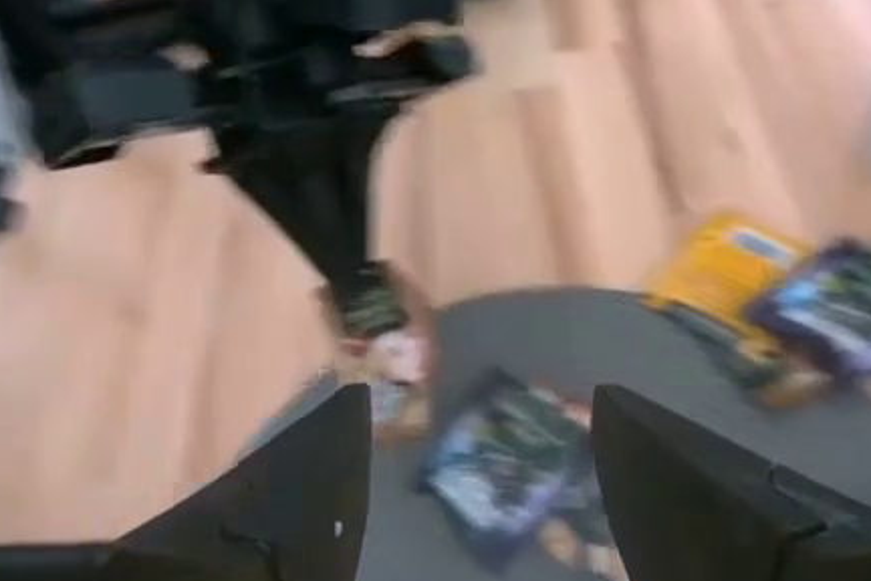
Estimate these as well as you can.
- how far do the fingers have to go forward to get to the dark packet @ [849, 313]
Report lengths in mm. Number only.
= 181
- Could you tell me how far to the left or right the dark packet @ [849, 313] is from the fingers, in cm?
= 18.4 right
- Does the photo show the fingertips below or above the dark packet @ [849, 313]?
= below
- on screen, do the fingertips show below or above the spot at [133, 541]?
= above
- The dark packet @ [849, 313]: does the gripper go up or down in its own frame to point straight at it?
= down
